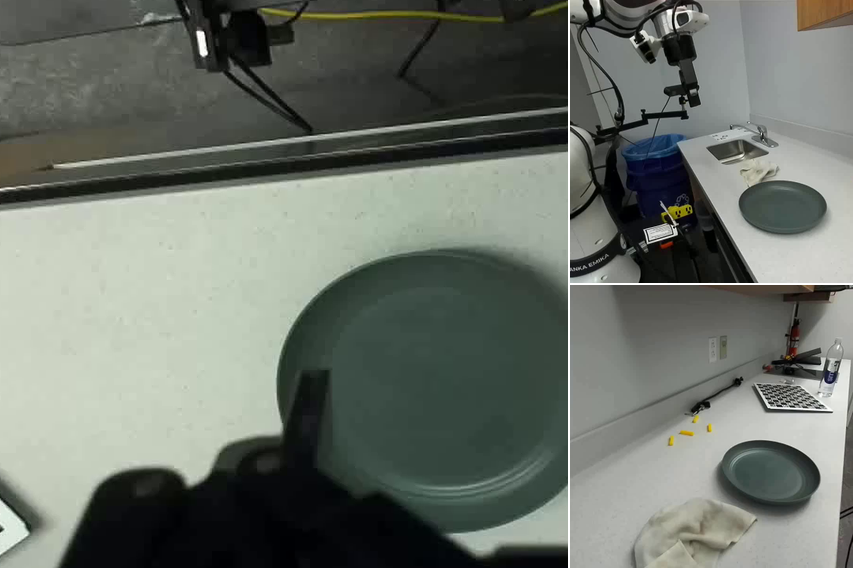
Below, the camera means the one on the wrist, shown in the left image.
Seen from the camera, the surface at (80, 123) lies at a depth of 62.0 in.
Relative to the surface at (215, 441), the surface at (155, 84) is further back by 33.3 in.
Seen from the camera, the surface at (215, 23) lies at a depth of 20.8 in.
Going straight from the surface at (80, 123) to the surface at (378, 412) covers 47.5 in.
The nearer to the camera, of the surface at (106, 199) and the surface at (10, 513), is the surface at (106, 199).
In this image, the depth of the surface at (378, 412) is roughly 22.8 in.
Measured point to point, the surface at (215, 23) and the surface at (215, 441) are 14.0 in apart.
